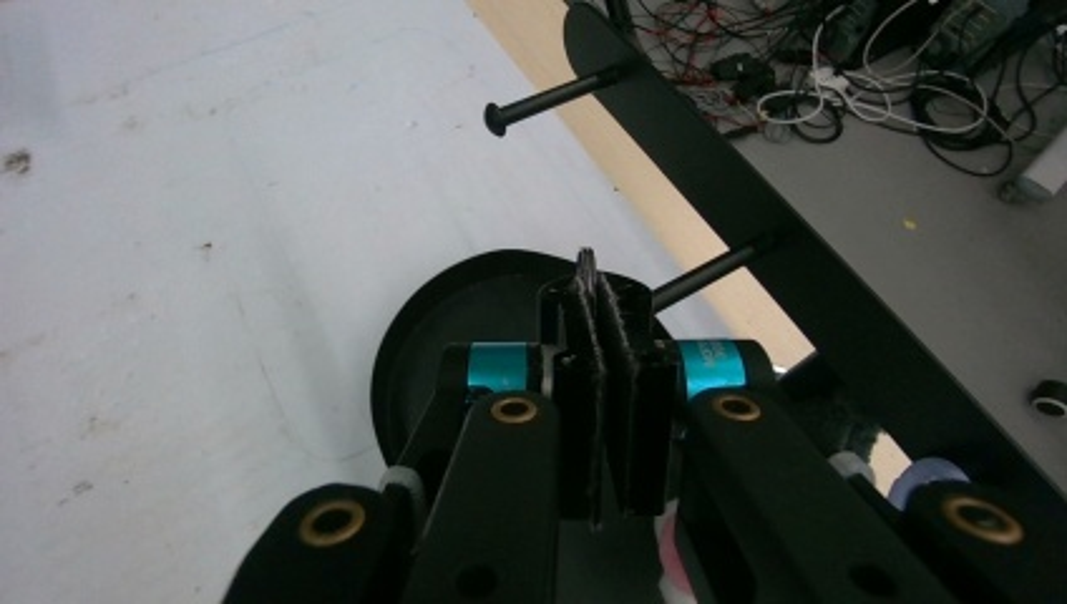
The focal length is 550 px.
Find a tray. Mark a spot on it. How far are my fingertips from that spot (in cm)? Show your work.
Where the fingertips would meet: at (576, 333), depth ~ 11.2 cm
Tray: at (411, 341), depth ~ 31.3 cm
Forward = object depth - fingertip depth = 31.3 - 11.2 = 20.1 cm
Right of the fingertips ~ -7.8 cm
Down from the fingertips ~ 1.6 cm
Straight-line distance = sqrt(forward**2 + right**2 + down**2) = sqrt(20.1**2 + (-7.8)**2 + 1.6**2) = 21.6 cm
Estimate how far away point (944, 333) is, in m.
1.079
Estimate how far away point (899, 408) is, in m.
0.120
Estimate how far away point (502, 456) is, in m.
0.062
